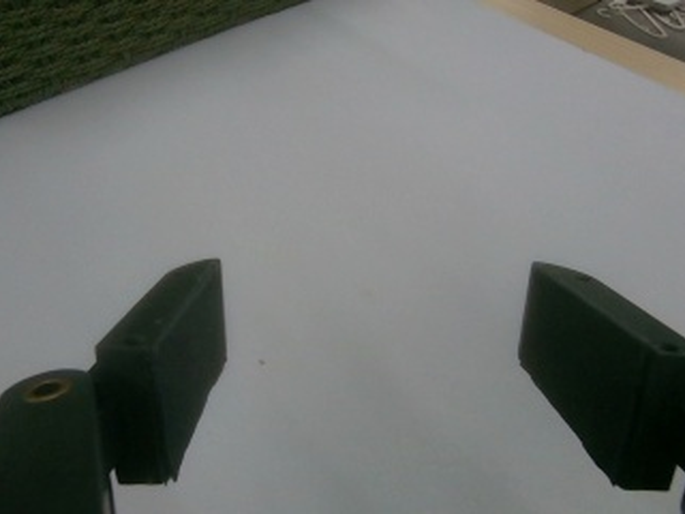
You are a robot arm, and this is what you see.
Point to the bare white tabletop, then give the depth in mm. (360, 193), 276 mm
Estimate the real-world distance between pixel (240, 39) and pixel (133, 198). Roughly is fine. 188 mm
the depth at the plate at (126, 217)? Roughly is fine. Not in this picture
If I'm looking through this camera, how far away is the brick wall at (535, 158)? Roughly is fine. No brick wall in view
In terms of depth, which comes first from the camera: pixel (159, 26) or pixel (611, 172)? Pixel (611, 172)
